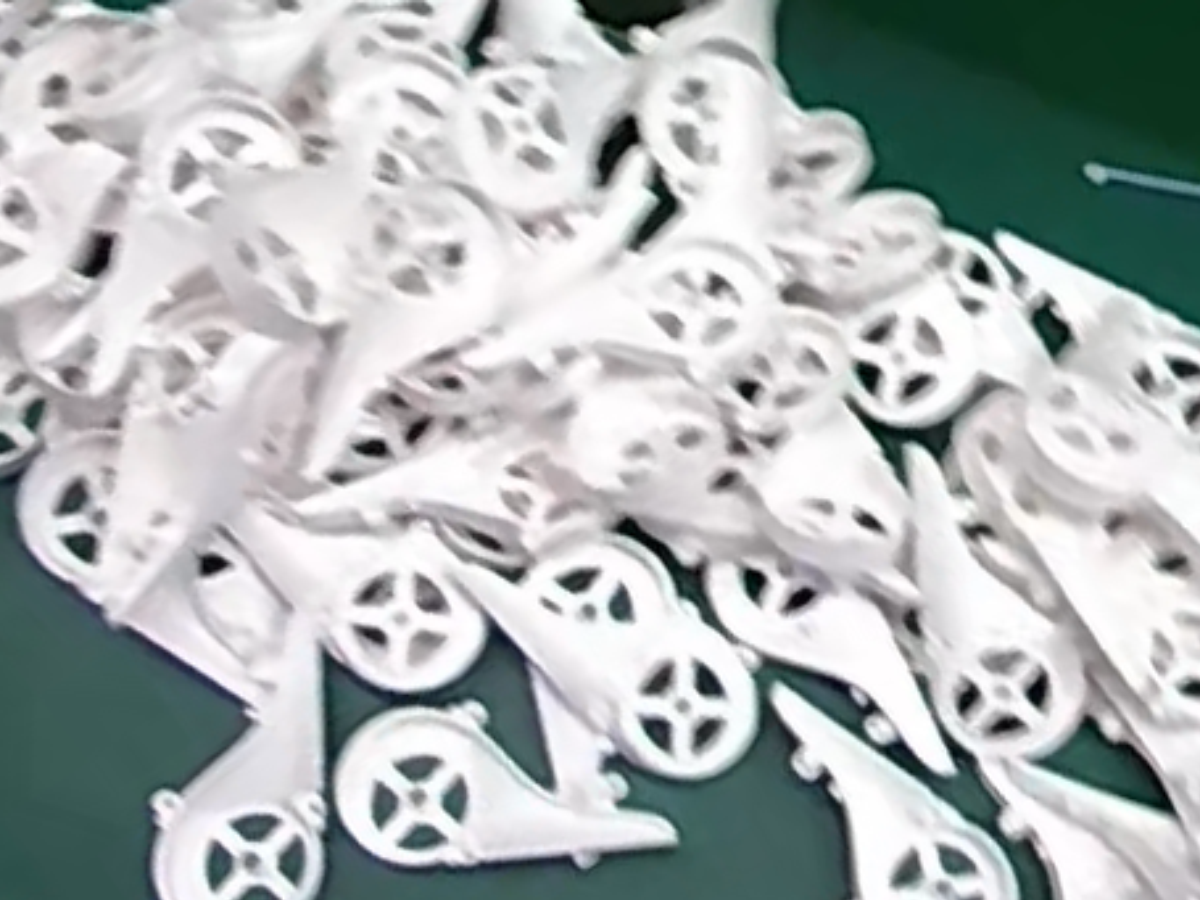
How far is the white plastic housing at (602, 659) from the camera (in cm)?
47.0
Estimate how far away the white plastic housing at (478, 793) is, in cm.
46.0
